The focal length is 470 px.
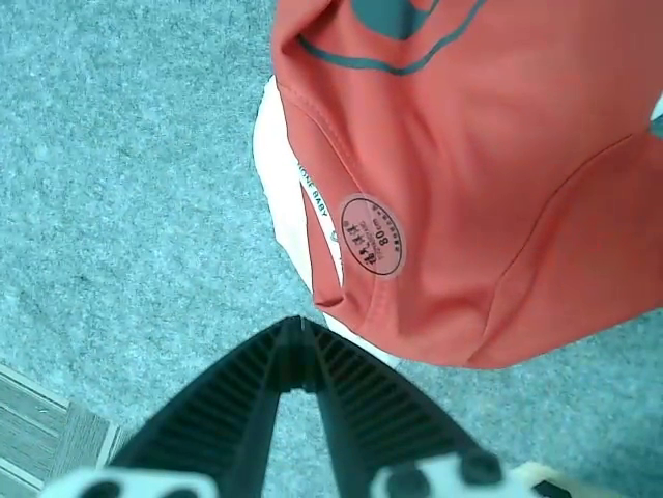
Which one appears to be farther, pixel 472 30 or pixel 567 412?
pixel 567 412

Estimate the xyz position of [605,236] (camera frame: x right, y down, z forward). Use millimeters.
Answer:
(123, -6, 210)

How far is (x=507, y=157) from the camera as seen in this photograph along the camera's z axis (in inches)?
7.75

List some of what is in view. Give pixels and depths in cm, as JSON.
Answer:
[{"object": "round size sticker", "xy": [370, 234], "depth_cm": 18.9}]

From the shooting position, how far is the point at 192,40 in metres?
0.257

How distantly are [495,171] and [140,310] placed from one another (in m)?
0.212

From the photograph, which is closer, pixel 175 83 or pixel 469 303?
pixel 469 303

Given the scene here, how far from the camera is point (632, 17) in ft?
0.565

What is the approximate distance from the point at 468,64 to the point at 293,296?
0.471 ft

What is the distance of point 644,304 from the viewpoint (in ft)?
0.694

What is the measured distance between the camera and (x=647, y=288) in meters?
0.210

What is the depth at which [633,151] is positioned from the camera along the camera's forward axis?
203 mm

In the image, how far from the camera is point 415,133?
0.654ft

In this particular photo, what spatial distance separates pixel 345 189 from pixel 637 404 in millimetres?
176

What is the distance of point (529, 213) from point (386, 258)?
6.9cm

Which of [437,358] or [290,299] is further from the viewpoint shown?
[290,299]

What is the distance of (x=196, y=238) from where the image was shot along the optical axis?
0.268 m

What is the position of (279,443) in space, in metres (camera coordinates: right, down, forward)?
(-0.029, 0.111, 0.269)
